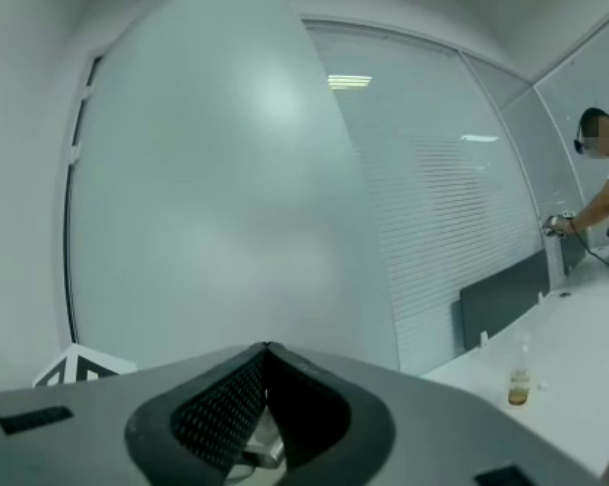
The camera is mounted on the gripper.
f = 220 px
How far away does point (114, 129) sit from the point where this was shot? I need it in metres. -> Close to 0.569 metres.
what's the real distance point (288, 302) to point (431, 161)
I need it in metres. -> They're about 0.796 metres apart.
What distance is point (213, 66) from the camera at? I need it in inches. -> I'd estimate 27.1 inches.
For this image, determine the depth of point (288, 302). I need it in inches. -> The camera is 24.8 inches from point (288, 302).
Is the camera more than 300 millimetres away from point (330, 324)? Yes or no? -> Yes
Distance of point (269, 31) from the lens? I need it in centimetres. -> About 77.5 centimetres.
